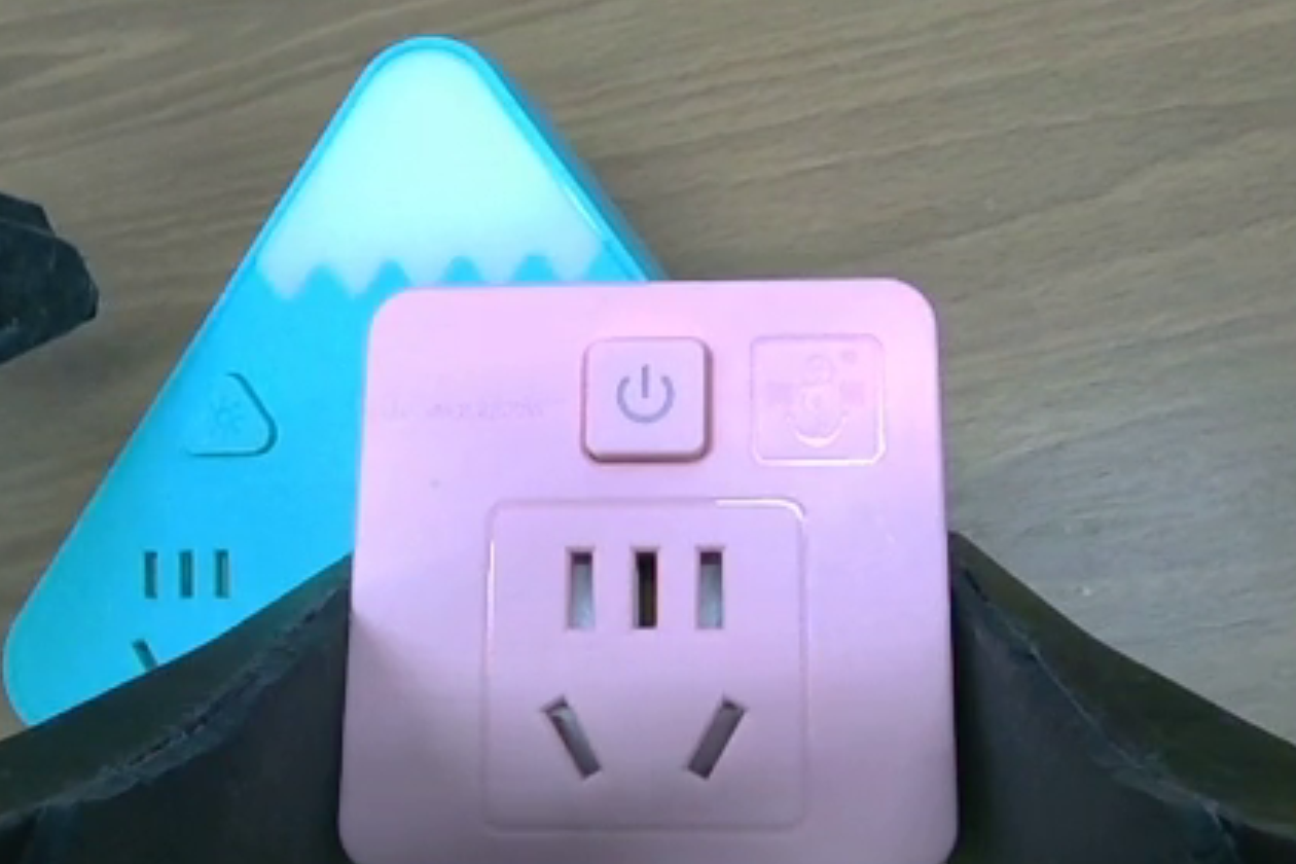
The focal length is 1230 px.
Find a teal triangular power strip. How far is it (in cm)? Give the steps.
Pixel: (436, 180)
Edges: (26, 605), (551, 137)
Apparent size = √((551 − 26)² + (605 − 137)²) = 703 px
Actual size ≈ 11.6 cm
Depth = focal length × actual size ÷ apparent size = 1230 × 11.6 ÷ 703 = 20.3 cm
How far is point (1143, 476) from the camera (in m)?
0.216
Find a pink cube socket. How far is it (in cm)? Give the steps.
Pixel: (649, 572)
Edges: (353, 581), (945, 581)
Apparent size = 945 − 353 = 592 px
Actual size ≈ 5.9 cm
Depth = focal length × actual size ÷ apparent size = 1230 × 5.9 ÷ 592 = 12.3 cm
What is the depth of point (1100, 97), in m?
0.233
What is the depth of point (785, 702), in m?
0.115
